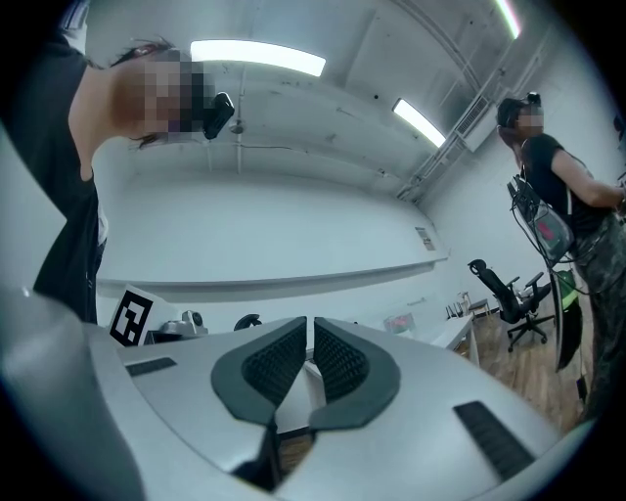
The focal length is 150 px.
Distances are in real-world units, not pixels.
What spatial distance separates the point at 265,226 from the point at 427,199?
3817 mm

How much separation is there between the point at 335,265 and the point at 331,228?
0.52 metres

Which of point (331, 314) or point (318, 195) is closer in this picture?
point (331, 314)

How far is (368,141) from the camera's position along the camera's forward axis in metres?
2.10

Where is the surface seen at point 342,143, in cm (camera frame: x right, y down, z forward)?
(51.1, -164.7, 207.9)

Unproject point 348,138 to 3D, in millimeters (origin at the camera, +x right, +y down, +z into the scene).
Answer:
(601, -1711, 2023)

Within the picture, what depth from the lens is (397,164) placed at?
254.9 cm

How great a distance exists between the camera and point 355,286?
171.9 cm

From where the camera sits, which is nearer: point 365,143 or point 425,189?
point 365,143

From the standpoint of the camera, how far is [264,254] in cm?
142.8

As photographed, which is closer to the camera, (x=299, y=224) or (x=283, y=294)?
(x=283, y=294)

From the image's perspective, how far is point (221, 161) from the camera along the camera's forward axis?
170.6cm

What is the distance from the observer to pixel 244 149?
166.8cm

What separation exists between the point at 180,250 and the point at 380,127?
317.8 cm

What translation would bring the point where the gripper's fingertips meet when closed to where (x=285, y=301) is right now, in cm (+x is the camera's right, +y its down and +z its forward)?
(-24.9, 50.1, 129.1)

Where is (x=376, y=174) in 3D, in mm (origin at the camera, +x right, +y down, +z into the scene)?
(1196, -1308, 2445)

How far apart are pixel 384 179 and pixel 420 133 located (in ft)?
3.58

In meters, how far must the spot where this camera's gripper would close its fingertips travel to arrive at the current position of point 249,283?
1.36

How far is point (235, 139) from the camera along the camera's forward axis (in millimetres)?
1522

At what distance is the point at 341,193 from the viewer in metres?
2.40

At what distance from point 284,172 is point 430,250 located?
3055 millimetres

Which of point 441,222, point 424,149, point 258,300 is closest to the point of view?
point 258,300

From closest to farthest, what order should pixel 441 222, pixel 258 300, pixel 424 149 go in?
1. pixel 258 300
2. pixel 424 149
3. pixel 441 222

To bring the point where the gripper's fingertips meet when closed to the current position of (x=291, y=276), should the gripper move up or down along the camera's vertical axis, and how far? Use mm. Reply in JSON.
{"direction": "down", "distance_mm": 242}

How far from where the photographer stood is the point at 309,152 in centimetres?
186.1

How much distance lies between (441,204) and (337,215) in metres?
2.78

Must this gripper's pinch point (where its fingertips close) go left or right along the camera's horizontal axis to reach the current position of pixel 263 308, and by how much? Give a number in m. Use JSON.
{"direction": "left", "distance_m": 0.441}
